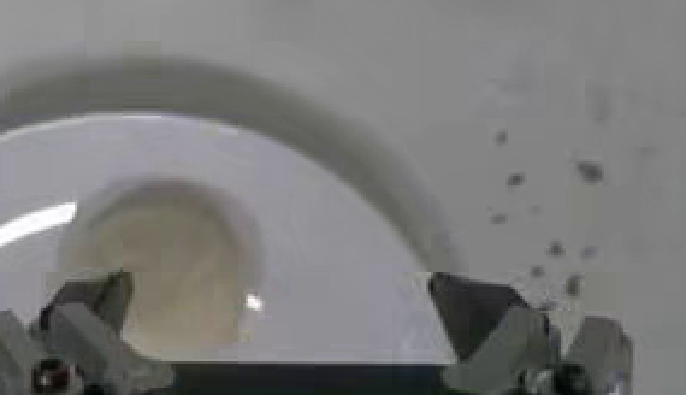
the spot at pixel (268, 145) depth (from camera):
33.9 cm
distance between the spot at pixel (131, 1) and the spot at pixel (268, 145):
8.9 cm
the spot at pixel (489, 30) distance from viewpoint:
38.6 cm
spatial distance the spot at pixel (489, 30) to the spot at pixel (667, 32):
9.7 cm
